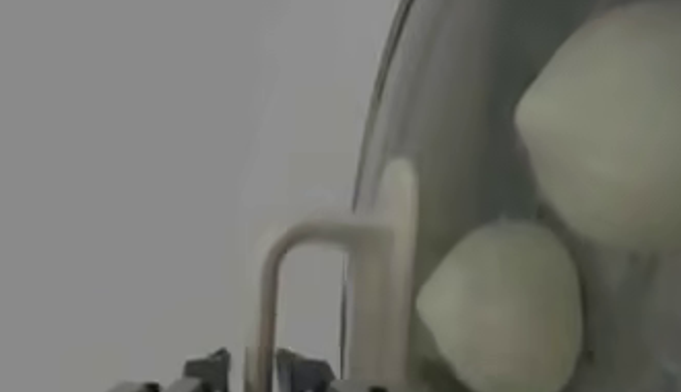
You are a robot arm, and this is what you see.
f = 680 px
1. What's the z-distance of the point at (190, 108) from the camera in cm? Roughly is fine.
50 cm
2. Let me check the distance from the point at (89, 320) to the point at (98, 252). I need it in cm. Roughly is fine.
5 cm
3. Camera distance of the point at (29, 21) in cm? Roughly is fine.
47 cm
4. what is distance between the point at (217, 207) and the point at (100, 44)
I need it in cm. Roughly is fine.
15 cm
5. How far off is the point at (89, 320) from whoever took this picture in cm? Roughly is fine.
50 cm
6. i need the depth for the point at (98, 252)
I need it in cm. Roughly is fine.
50 cm
7. What's the z-distance of the point at (207, 149) from the camera in cm? Roughly is fine.
51 cm
